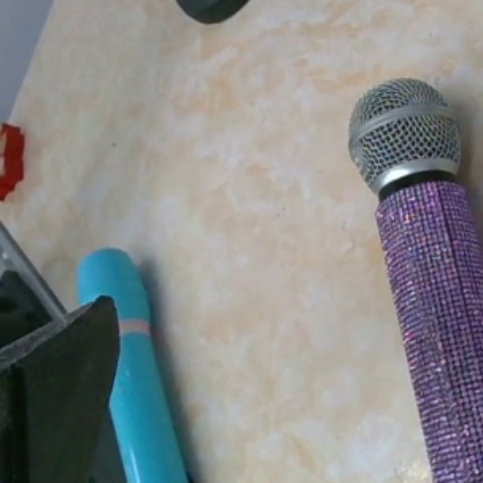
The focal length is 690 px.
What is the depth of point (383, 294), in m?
0.336
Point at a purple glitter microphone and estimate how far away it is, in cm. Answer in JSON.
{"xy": [456, 342], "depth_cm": 26.2}
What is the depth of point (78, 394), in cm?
12.4
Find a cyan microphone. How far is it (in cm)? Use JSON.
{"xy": [137, 423], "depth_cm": 40.1}
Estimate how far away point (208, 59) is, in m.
0.487
